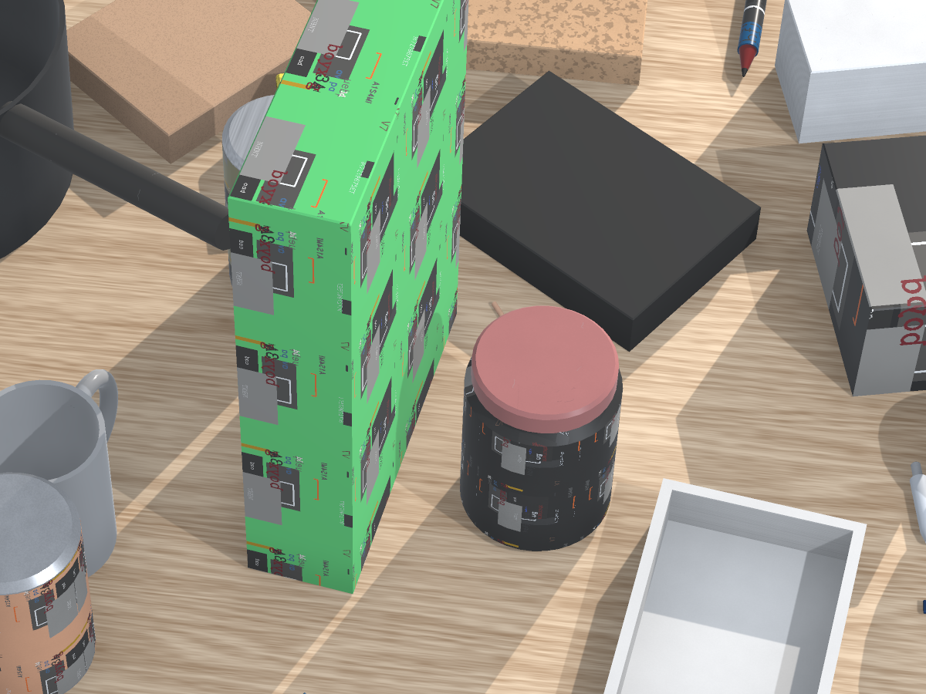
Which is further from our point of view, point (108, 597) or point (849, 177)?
point (849, 177)

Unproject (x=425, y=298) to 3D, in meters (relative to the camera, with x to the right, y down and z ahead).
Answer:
(-0.020, -0.026, 1.549)

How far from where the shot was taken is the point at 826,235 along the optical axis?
65.43 inches

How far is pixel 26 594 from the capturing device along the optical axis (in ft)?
4.63

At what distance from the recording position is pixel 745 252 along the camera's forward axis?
66.95 inches

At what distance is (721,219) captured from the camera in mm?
1677

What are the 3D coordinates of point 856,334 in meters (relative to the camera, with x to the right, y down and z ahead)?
(0.219, -0.007, 1.611)

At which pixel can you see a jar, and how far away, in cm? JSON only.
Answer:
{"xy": [540, 428], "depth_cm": 147.5}

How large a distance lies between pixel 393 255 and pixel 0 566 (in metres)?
0.24

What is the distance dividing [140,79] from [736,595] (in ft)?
1.61

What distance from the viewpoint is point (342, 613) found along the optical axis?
1532mm

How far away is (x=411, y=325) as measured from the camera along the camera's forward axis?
1526mm

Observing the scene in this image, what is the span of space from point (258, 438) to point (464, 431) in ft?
0.41

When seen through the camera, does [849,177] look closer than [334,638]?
No

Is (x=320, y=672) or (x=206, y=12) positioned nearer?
(x=320, y=672)

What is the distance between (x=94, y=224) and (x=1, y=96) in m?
0.12

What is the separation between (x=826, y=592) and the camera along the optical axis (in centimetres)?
154.5

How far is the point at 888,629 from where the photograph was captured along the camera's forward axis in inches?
60.42
